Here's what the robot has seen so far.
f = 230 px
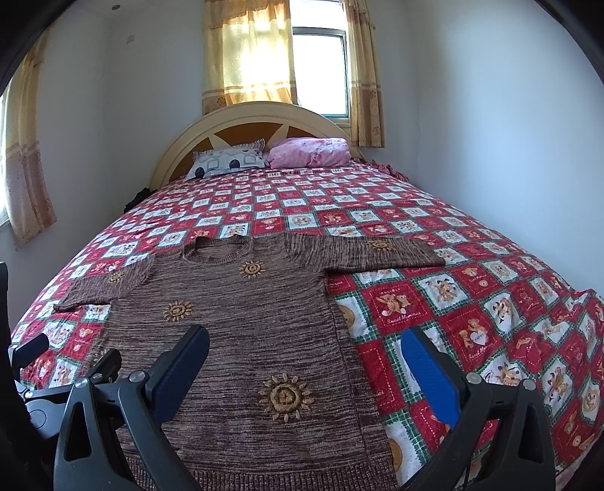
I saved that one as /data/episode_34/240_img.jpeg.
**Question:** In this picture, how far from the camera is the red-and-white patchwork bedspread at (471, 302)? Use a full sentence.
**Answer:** The red-and-white patchwork bedspread at (471, 302) is at a depth of 29.4 centimeters.

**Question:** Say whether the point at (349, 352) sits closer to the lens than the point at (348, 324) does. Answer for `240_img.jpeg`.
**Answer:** yes

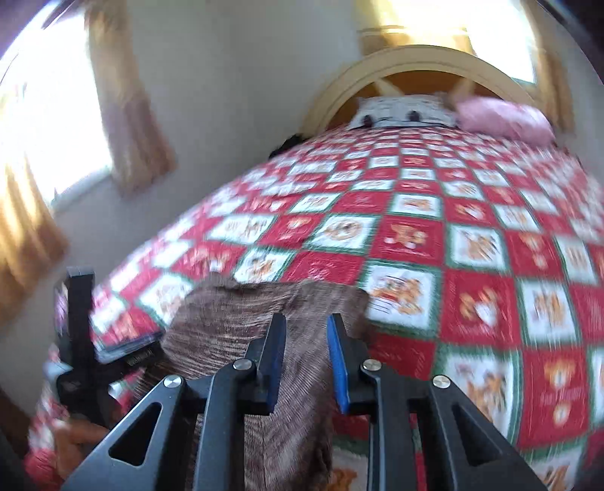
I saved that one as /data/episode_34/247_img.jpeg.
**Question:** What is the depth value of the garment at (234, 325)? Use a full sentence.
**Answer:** From where the picture was taken, the garment at (234, 325) is about 19.9 centimeters away.

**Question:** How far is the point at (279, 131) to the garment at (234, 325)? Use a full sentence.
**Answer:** As the crow flies, the point at (279, 131) to the garment at (234, 325) is 181.4 centimeters.

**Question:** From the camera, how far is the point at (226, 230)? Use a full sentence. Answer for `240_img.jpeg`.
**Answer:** From where the picture was taken, the point at (226, 230) is about 60.4 centimeters away.

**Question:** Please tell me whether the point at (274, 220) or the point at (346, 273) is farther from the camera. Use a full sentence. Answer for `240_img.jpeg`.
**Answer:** Ranking the point at (274, 220) and the point at (346, 273) by depth, the farther comes out as the point at (274, 220).

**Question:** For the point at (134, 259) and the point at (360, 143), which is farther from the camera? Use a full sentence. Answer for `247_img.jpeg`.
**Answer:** For the point at (134, 259) versus the point at (360, 143), the deeper object is the point at (360, 143).

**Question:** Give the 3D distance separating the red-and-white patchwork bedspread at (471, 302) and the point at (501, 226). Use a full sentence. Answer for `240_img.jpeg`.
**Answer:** As the crow flies, the red-and-white patchwork bedspread at (471, 302) to the point at (501, 226) is 140.9 centimeters.

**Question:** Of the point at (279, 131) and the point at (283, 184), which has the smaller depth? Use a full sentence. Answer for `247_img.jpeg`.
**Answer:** Of the point at (279, 131) and the point at (283, 184), the one in front from the camera's view is the point at (283, 184).

